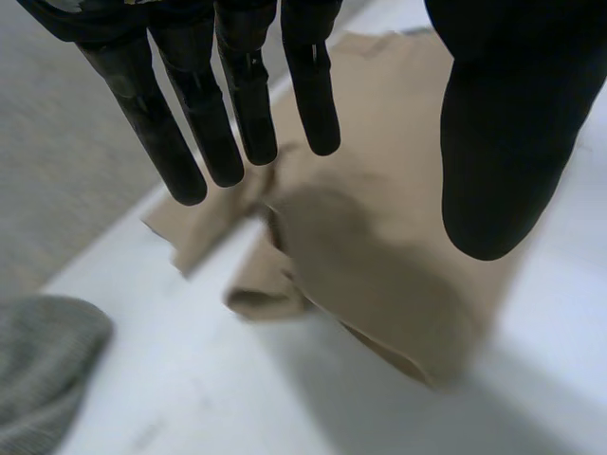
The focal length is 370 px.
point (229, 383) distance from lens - 27.1 centimetres
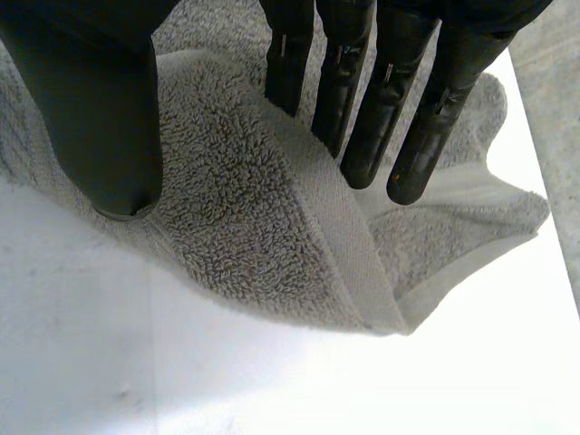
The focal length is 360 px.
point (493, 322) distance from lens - 28.7 centimetres
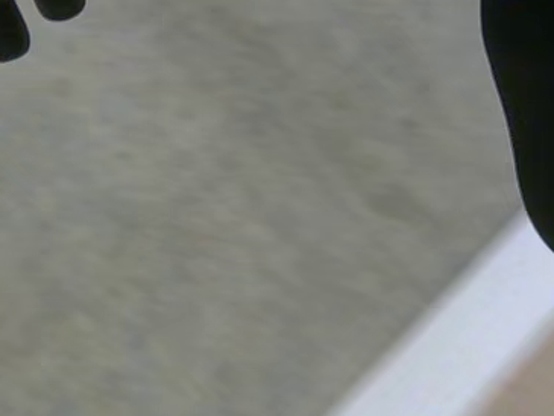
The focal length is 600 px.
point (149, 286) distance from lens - 55.4 centimetres
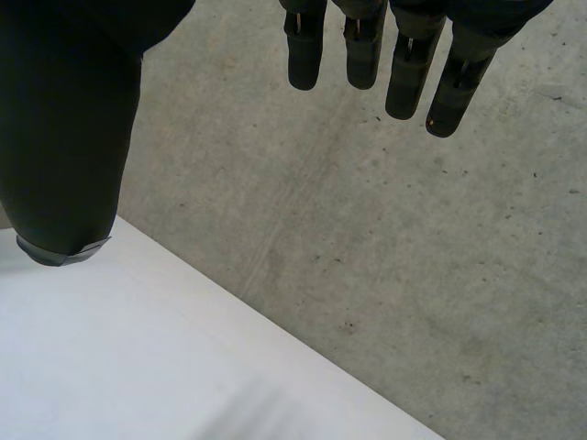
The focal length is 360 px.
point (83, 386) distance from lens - 34.2 centimetres
